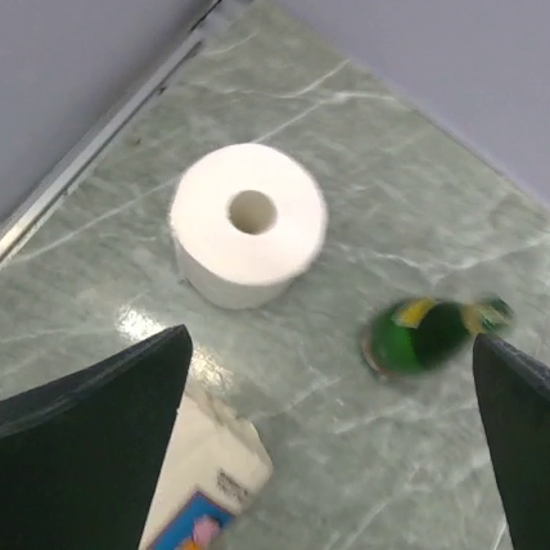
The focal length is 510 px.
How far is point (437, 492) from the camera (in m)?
0.472
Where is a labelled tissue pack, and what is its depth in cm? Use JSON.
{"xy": [217, 467], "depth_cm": 32.3}
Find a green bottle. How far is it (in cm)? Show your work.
Pixel: (415, 334)
Edges: (420, 299), (449, 357)
Size in pixels = sqrt((449 - 420)^2 + (357 - 299)^2) = 65 px
Physical size ≈ 4.9 cm
Distance from the camera = focal length * physical size / size in pixels = 510 * 4.9 / 65 = 38.4 cm
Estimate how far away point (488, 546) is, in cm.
47.6
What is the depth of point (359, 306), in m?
0.488
